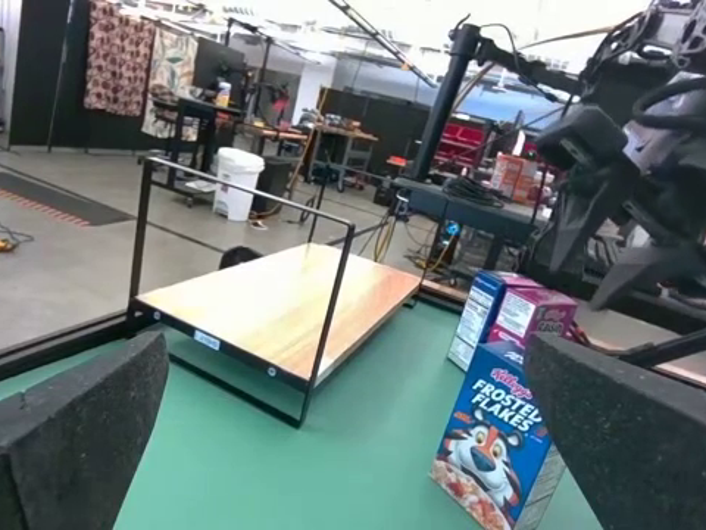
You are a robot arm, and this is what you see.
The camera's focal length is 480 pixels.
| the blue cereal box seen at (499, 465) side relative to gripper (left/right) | right |
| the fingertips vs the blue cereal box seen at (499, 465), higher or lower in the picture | higher |
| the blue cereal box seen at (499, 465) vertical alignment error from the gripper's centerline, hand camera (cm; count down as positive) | 17 |
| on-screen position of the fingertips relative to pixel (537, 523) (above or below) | above |
